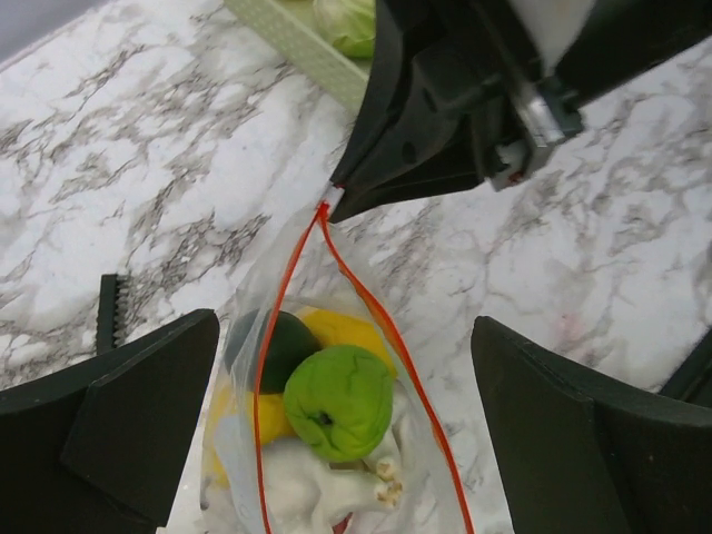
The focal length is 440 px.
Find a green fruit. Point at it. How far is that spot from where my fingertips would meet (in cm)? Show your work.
Where the fingertips would meet: at (340, 327), depth ≈ 14.9 cm
Green fruit: at (339, 389), depth ≈ 24.7 cm
Forward = object depth - fingertip depth = 24.7 - 14.9 = 9.8 cm
Right of the fingertips ≈ -0.4 cm
Down from the fingertips ≈ 4.8 cm
Straight-line distance = √(forward² + right² + down²) = √(9.8² + (-0.4)² + 4.8²) = 10.9 cm
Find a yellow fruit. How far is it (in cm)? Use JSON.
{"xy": [335, 328], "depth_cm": 32.5}
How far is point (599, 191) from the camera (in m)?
0.452
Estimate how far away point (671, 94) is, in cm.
48.7
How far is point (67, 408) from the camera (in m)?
0.074
